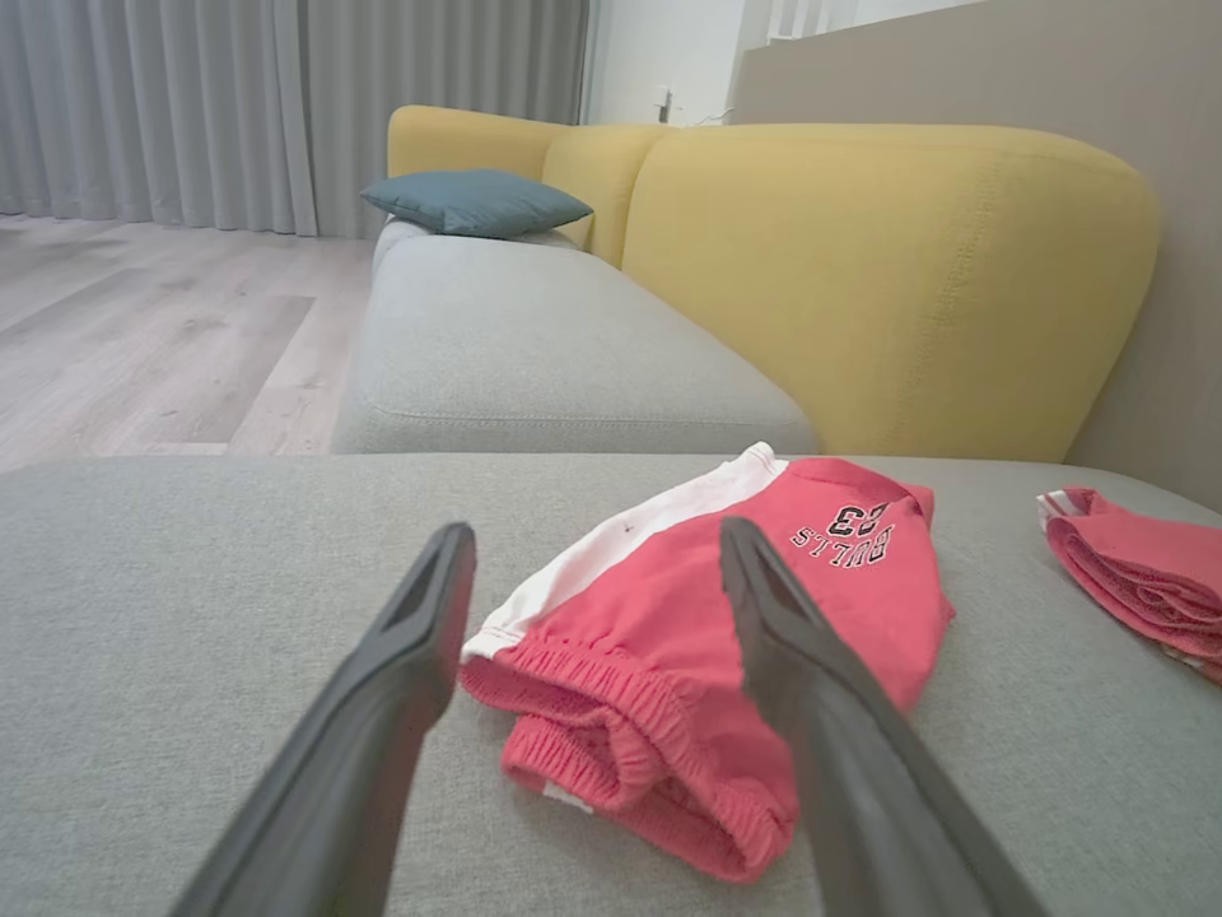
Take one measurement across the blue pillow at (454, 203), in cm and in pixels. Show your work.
Real size ≈ 59.9 cm
Edge pixels: (373, 203), (586, 203)
Apparent size = 586 − 373 = 213 px
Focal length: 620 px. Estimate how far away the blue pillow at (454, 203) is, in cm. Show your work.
Depth = focal length × real size / apparent size = 620 × 59.9 / 213 = 174.4 cm
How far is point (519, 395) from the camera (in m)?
0.669
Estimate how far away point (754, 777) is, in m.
0.212
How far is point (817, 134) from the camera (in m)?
0.924
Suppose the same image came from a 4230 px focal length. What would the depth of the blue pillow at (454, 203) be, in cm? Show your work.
Depth = focal length × real size / apparent size = 4230 × 59.9 / 213 = 1189.6 cm
